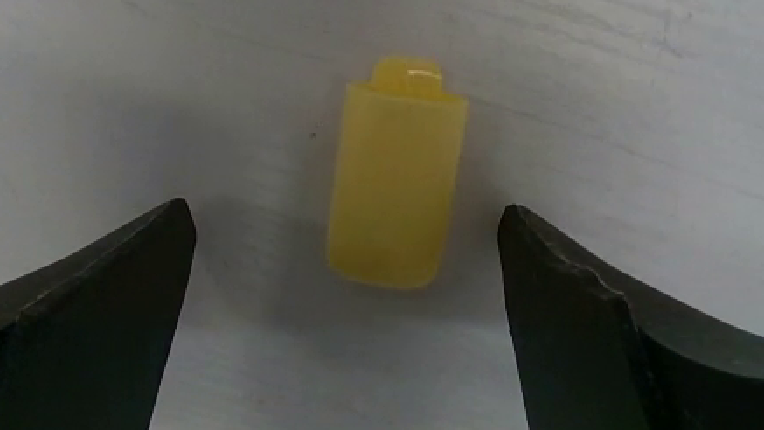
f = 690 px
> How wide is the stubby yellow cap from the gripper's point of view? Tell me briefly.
Roughly 23 mm.
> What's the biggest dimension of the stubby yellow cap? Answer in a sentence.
I'd guess 46 mm.
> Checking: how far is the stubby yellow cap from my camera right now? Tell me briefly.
129 mm.
